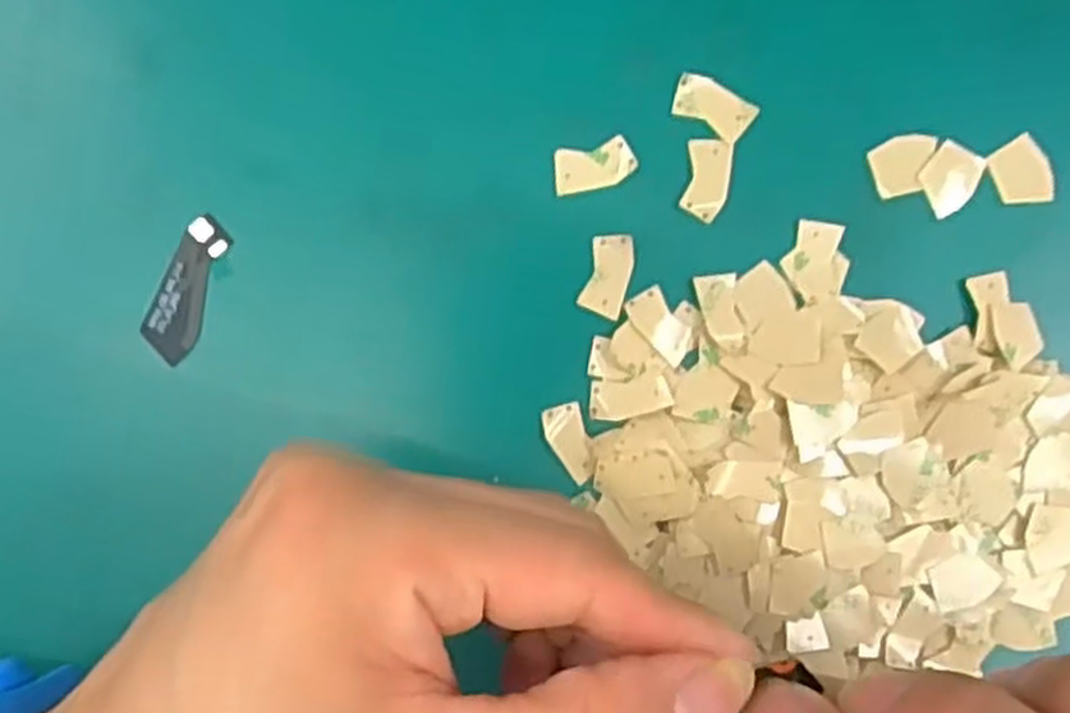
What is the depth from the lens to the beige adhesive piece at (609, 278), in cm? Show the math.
Opposite edges: (620, 234), (598, 317)
True size across the line of sight ~ 2.2 cm
Size in pixels = sqrt((620 - 598)**2 + (317 - 234)**2) = 86 px
Focal length ~ 970 px
Distance from the camera = focal length * true size / size in pixels = 970 * 2.2 / 86 = 24.8 cm
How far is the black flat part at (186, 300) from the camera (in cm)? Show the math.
Opposite edges: (217, 223), (158, 356)
True size across the line of sight ~ 3.8 cm
Size in pixels = sqrt((217 - 158)**2 + (356 - 223)**2) = 145 px
Distance from the camera = focal length * true size / size in pixels = 970 * 3.8 / 145 = 25.4 cm
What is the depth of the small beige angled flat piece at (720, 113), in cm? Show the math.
Opposite edges: (675, 88), (751, 126)
True size across the line of sight ~ 2.1 cm
Size in pixels = sqrt((751 - 675)**2 + (126 - 88)**2) = 85 px
Distance from the camera = focal length * true size / size in pixels = 970 * 2.1 / 85 = 24.0 cm
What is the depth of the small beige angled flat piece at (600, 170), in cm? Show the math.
Opposite edges: (553, 176), (636, 157)
True size across the line of sight ~ 2.2 cm
Size in pixels = sqrt((636 - 553)**2 + (176 - 157)**2) = 85 px
Distance from the camera = focal length * true size / size in pixels = 970 * 2.2 / 85 = 25.1 cm
